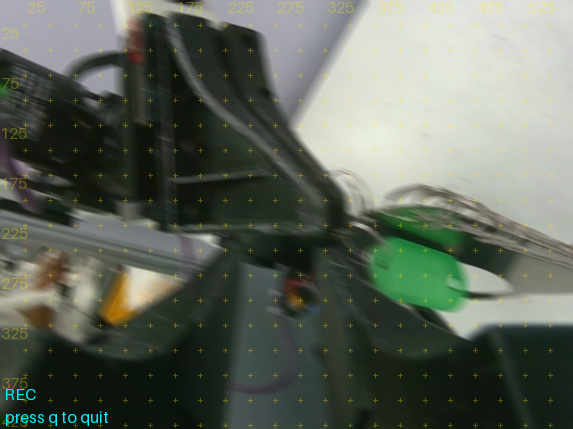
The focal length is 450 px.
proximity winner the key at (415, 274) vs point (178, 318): Point (178, 318)
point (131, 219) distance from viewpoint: 19.9 centimeters
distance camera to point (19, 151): 23.6 centimeters
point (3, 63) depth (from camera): 22.5 centimeters
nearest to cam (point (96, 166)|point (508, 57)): Point (96, 166)
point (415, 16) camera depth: 60.3 centimeters
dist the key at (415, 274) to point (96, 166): 20.4 centimeters
